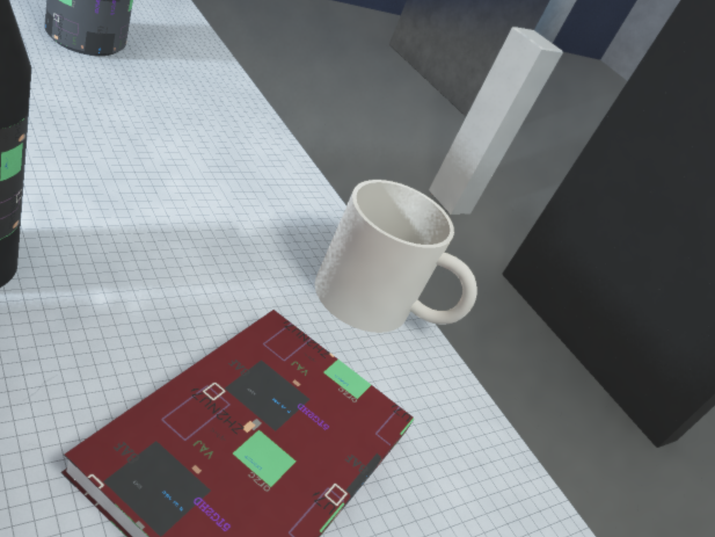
Give the depth of pixel [228, 464] relative to the camera. No need to be exact. Spell it out.
Answer: Three hundred fifty-two millimetres.
Give me the range from the camera to the mug located at [388, 267]. No need to be exact. Spell it out.
Answer: Four hundred sixty-three millimetres.
Is it pixel [292, 312] or pixel [241, 355] that's farther from the camera?
Answer: Pixel [292, 312].
depth from camera for pixel [457, 244]
No need to be exact. Spell it out.
Answer: One thousand nine hundred sixty-two millimetres.
Would you say pixel [289, 408] is behind pixel [112, 44], depth-wise, from the camera's view?
Answer: No.
Checking: how far is pixel [157, 474] from my camera right now? No need to be exact. Spell it out.
Answer: Three hundred thirty-two millimetres.
